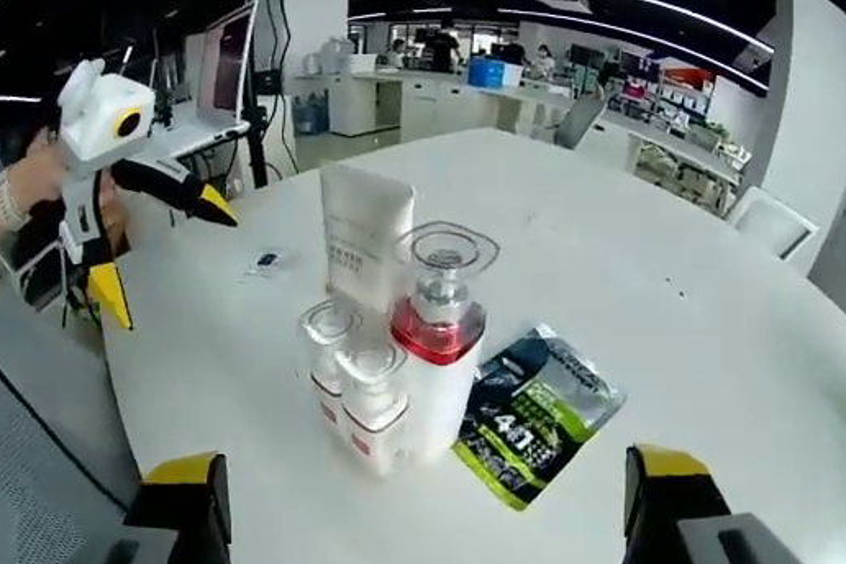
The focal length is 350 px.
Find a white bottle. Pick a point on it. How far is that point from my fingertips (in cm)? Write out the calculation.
Where the fingertips would meet: pixel (454, 442), depth ~ 12.8 cm
White bottle: pixel (369, 363), depth ~ 15.1 cm
Ahead = object depth - fingertip depth = 15.1 - 12.8 = 2.3 cm
Right of the fingertips ~ -3.6 cm
Down from the fingertips ~ -2.8 cm
Straight-line distance = sqrt(ahead**2 + right**2 + down**2) = sqrt(2.3**2 + (-3.6)**2 + (-2.8)**2) = 5.1 cm
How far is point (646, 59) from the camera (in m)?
2.973
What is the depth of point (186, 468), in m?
0.080
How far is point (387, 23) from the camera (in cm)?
423.4
